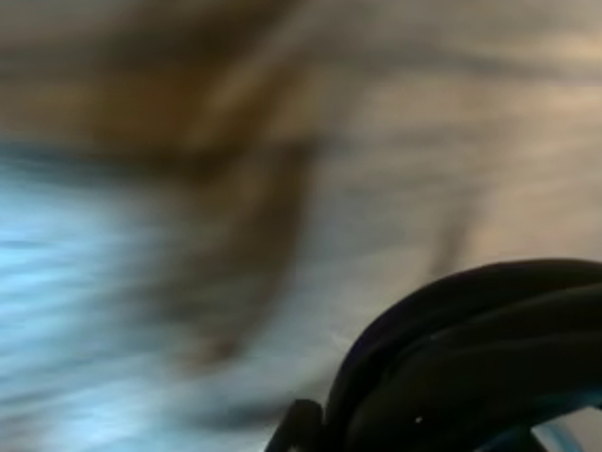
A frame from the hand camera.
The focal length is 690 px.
So how far is the point at x=39, y=330 from the point at x=258, y=442?
A. 2.5 in
B. 6.4 in
C. 10.2 in
D. 4.0 in
-> A
what depth is the point at x=199, y=398 at
A. 5.0 in
B. 7.7 in
-> A
Say the depth of the point at x=600, y=189.
A. 8.9 in
B. 5.7 in
C. 13.7 in
D. 21.3 in
-> B
Work out how far the point at x=514, y=138 is from the camera's viewpoint.
A. 1.5 in
B. 8.2 in
C. 4.7 in
D. 2.7 in
-> C
how far away is the point at x=488, y=136 from the camera in this shot
A. 6.7 in
B. 14.5 in
C. 9.9 in
D. 4.5 in
-> D
What's the distance from my viewpoint to the point at x=258, y=442?
A. 3.0 in
B. 5.8 in
-> B
